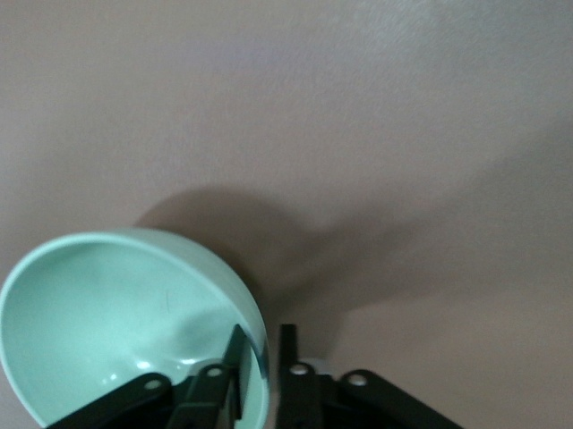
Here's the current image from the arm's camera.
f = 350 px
Could you estimate how far the green bowl at (x=125, y=322) is from the camera?

Approximately 182 millimetres

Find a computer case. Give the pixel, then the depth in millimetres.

I can't answer that: there isn't a computer case in the photo.

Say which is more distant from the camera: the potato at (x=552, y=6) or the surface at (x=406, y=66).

No potato in view, so I can't say.

